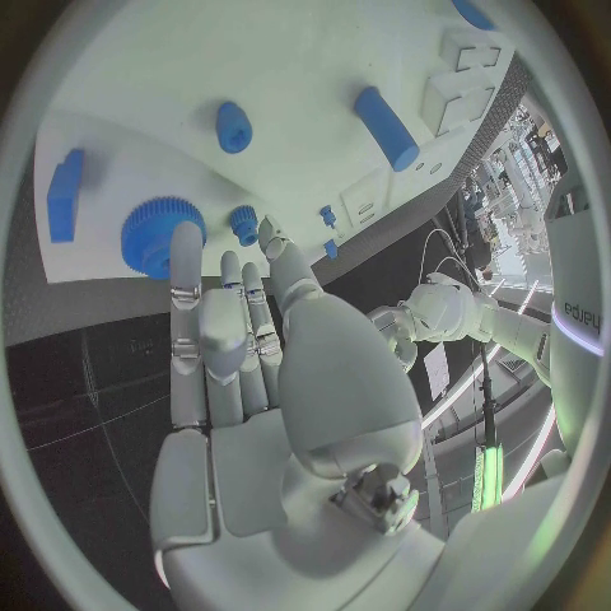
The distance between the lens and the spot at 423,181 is 20.1 cm.
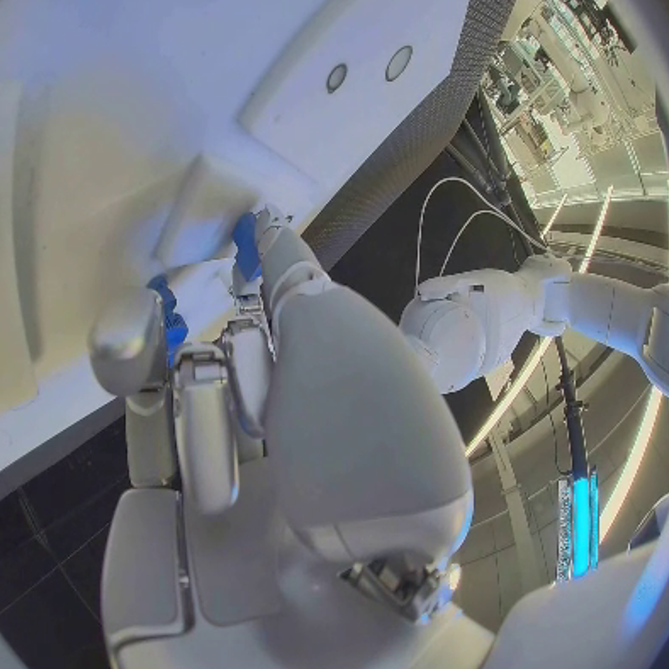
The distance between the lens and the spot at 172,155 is 5.8 cm.
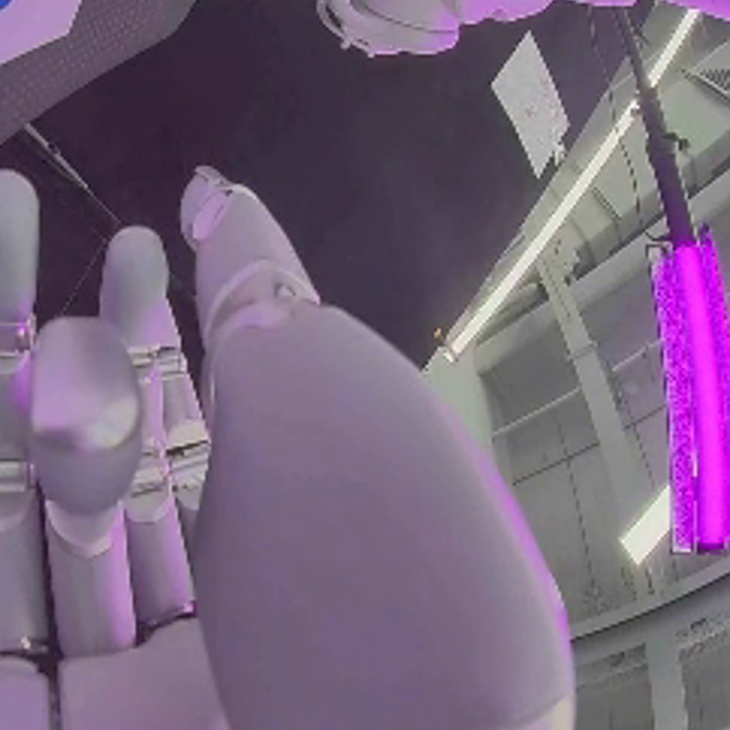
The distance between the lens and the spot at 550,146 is 121.1 cm.
